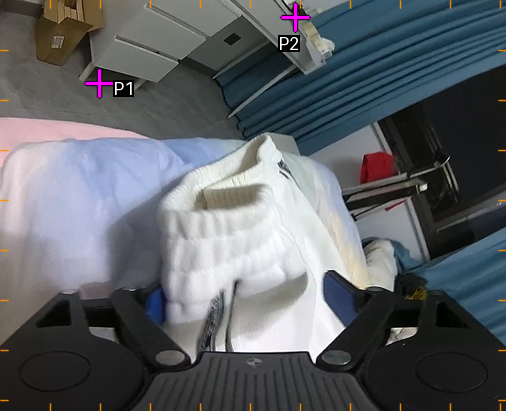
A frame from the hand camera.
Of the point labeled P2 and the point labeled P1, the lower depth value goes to the point labeled P1.
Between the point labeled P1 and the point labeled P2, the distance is 3.6 ft.
